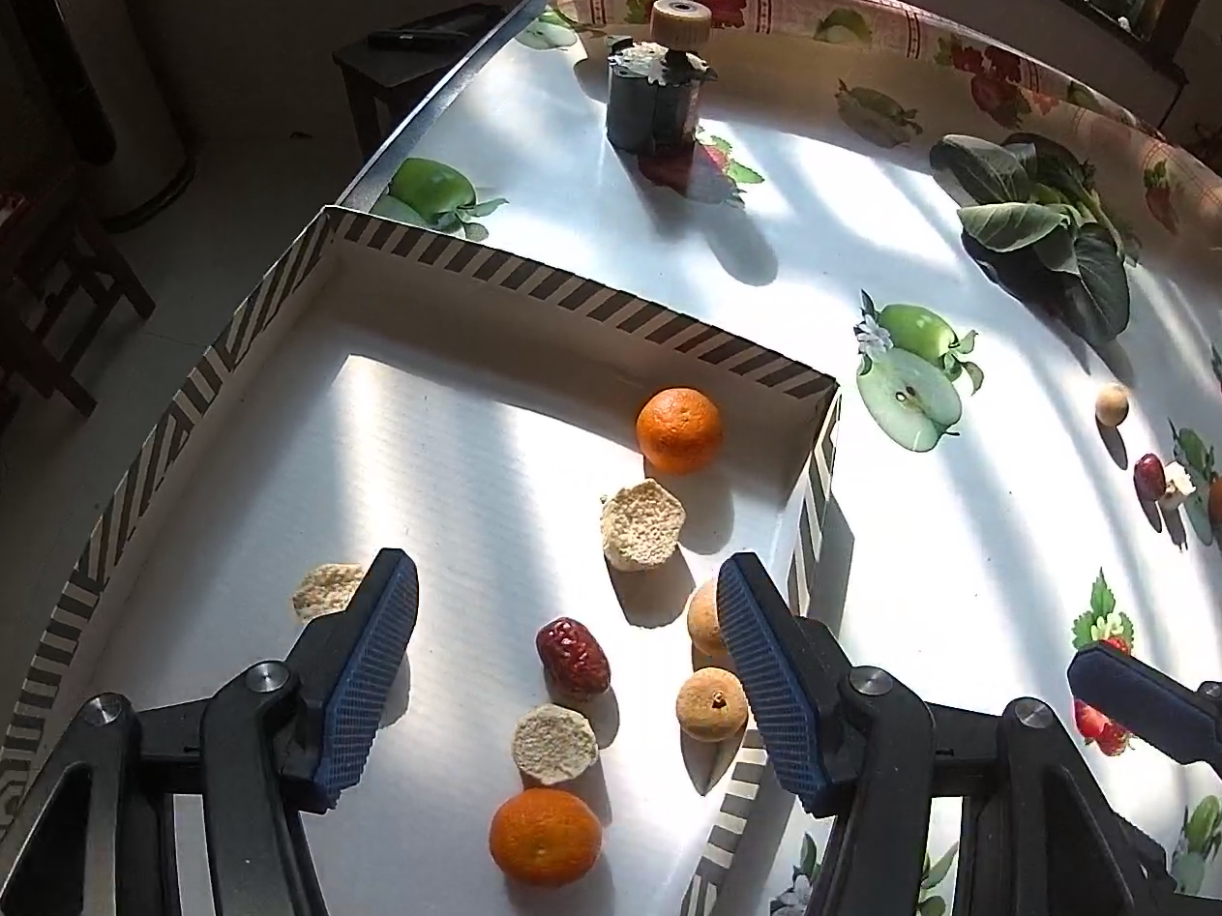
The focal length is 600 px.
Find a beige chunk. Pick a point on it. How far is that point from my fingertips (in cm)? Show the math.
Where the fingertips would meet: pixel (564, 576), depth: about 13.1 cm
Beige chunk: pixel (640, 520), depth: about 19.7 cm
Forward = object depth - fingertip depth = 19.7 - 13.1 = 6.6 cm
Right of the fingertips: about 2.5 cm
Down from the fingertips: about -0.1 cm
Straight-line distance = sqrt(forward^2 + right^2 + down^2) = sqrt(6.6^2 + 2.5^2 + (-0.1)^2) = 7.1 cm
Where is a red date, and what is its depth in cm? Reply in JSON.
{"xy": [570, 651], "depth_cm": 17.4}
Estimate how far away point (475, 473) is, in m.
0.217
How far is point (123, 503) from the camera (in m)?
0.162
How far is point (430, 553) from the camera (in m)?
0.201
